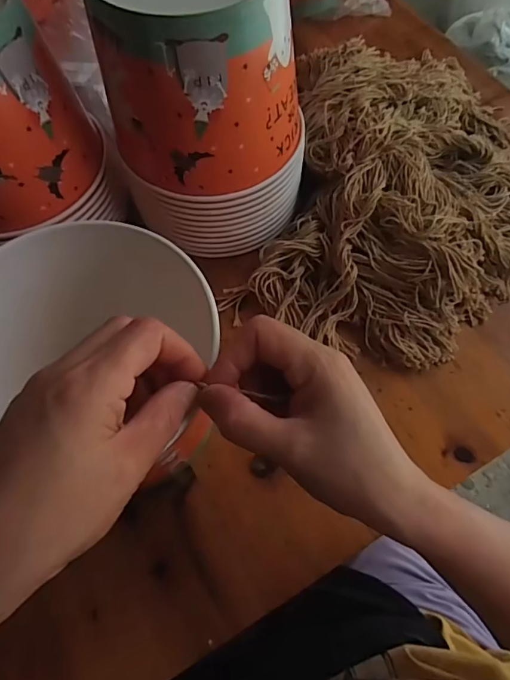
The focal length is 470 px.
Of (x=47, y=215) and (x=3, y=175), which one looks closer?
(x=3, y=175)

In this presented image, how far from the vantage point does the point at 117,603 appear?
33.5cm

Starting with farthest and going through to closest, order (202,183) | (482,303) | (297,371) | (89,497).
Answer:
(482,303)
(202,183)
(297,371)
(89,497)

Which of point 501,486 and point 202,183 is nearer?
point 202,183

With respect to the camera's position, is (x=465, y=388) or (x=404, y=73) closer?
(x=465, y=388)

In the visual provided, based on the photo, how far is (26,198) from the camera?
36.2cm

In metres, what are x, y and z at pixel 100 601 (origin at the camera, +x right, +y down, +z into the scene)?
(-0.103, 0.177, 0.335)

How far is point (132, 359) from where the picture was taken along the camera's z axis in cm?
20.5

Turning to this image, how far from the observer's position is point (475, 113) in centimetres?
49.5

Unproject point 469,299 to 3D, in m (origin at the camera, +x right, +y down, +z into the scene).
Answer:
(0.189, -0.036, 0.396)

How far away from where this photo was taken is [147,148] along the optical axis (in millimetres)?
349

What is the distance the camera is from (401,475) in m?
0.227

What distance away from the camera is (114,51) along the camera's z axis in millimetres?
295

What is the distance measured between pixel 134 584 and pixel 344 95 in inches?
17.79

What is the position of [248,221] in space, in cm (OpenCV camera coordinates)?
(-0.4, -10.5, 41.1)

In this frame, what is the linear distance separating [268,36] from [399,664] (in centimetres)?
41.2

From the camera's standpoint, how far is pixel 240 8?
26.5cm

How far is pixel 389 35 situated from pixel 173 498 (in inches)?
23.48

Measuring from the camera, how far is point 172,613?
0.333 metres

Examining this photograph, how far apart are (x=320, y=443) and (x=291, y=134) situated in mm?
263

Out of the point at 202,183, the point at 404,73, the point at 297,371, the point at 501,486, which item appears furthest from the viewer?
the point at 501,486

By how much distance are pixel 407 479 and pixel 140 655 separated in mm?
226

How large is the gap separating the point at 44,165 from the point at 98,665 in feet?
1.136
